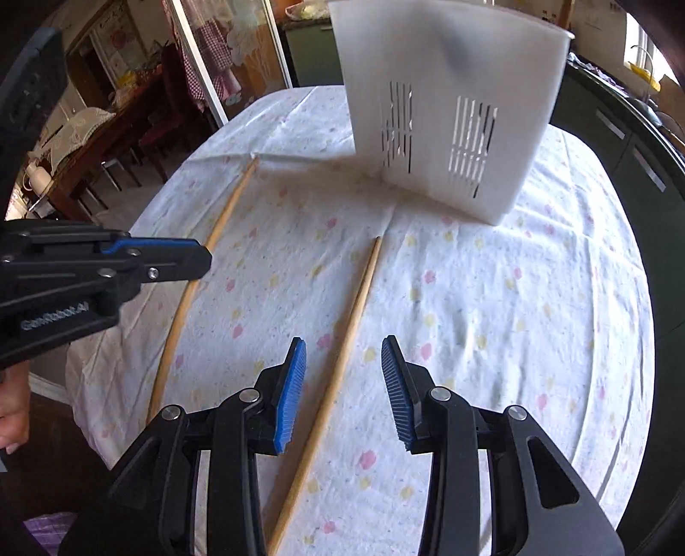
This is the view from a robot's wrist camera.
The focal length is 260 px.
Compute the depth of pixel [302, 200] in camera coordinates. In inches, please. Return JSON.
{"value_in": 8.6}
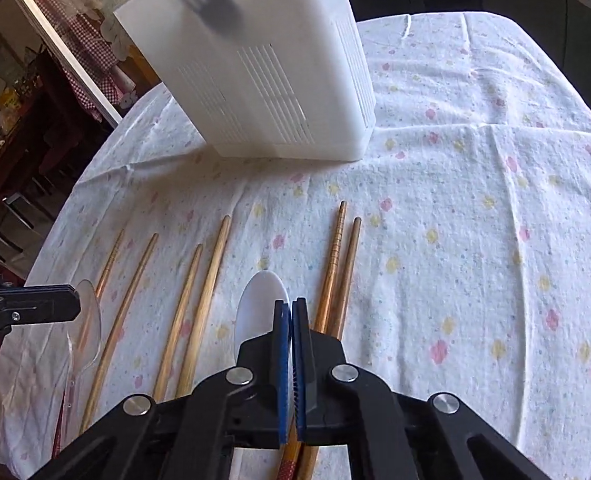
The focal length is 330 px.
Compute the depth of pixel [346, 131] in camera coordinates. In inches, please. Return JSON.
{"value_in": 7.5}
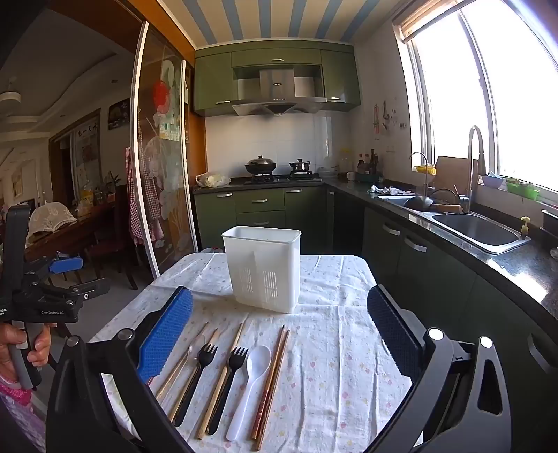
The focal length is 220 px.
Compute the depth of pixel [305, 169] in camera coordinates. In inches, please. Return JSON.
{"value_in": 86.0}
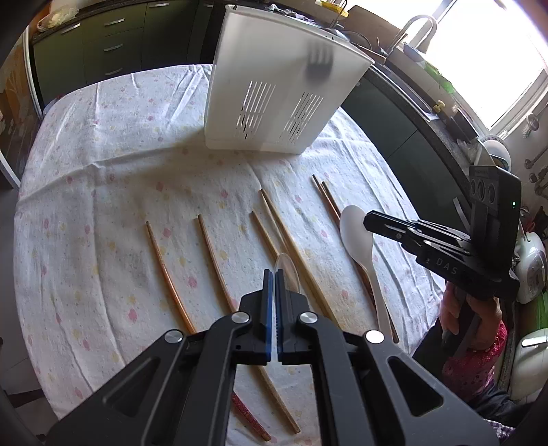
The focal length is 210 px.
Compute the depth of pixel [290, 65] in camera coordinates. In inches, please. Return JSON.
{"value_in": 5.6}
